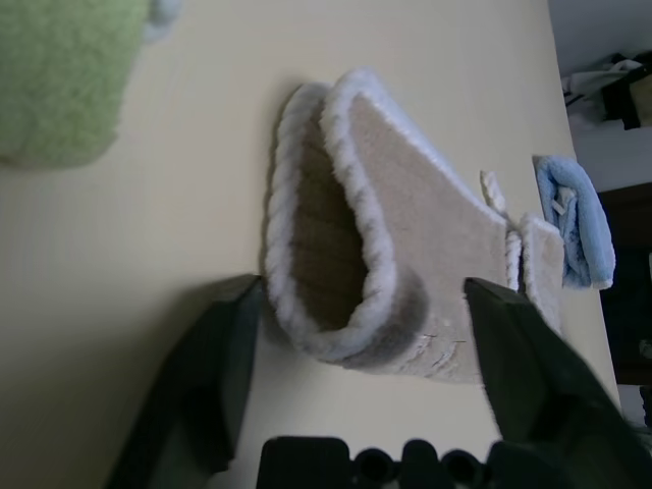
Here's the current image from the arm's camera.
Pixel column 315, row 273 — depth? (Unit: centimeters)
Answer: Roughly 14.0 cm from the viewpoint.
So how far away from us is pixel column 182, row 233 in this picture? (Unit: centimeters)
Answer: I'd estimate 11.3 cm.
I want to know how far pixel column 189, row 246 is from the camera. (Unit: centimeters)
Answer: Looks like 11.4 cm.
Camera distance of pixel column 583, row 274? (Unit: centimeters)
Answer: Roughly 49.2 cm.
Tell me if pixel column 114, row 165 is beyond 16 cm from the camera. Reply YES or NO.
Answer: NO
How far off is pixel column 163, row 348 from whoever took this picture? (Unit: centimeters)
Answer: Pixel column 163, row 348 sits about 10.5 cm away.
